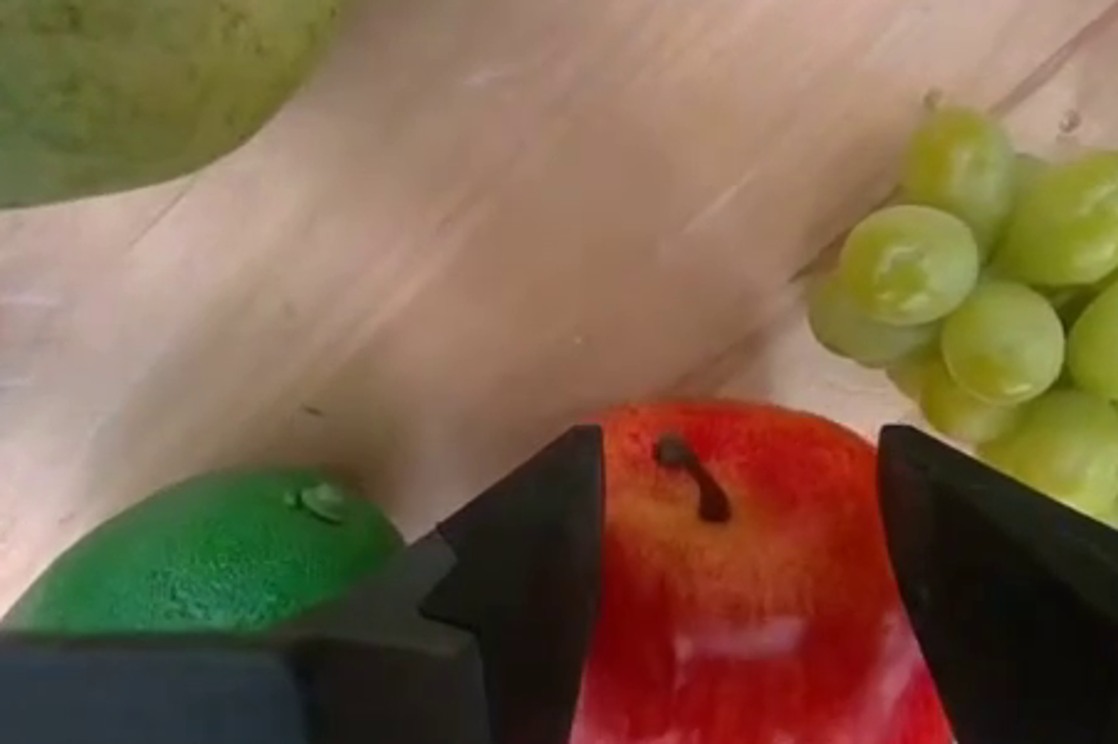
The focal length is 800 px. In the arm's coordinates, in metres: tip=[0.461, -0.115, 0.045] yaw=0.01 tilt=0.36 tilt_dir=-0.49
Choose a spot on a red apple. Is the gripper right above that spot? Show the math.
Red apple: at (755, 661)
Spot straight below the gripper: (741, 460)
Error right in the image ≈ -0.008 m
Error up in the image ≈ -0.008 m
Image right, in the arm's axes = (cos(yaw), sin(yaw)) = (cos(0.01), sin(0.01)) = (1.000, 0.010)
Image up, in the arm's axes = (-sin(yaw), cos(yaw)) = (-0.010, 1.000)
Move = error right * image right + error up * image up = -0.008 * (1.000, 0.010) + (-0.008) * (-0.010, 1.000) = (-0.008, -0.008) m
New position = tip + move = (0.461, -0.115) + (-0.008, -0.008) = (0.453, -0.123) m
Distance to move = sqrt((-0.008)^2 + (-0.008)^2) = 0.011 m
Lined up (within 0.02 m)? 0.011 < 0.02, so yes
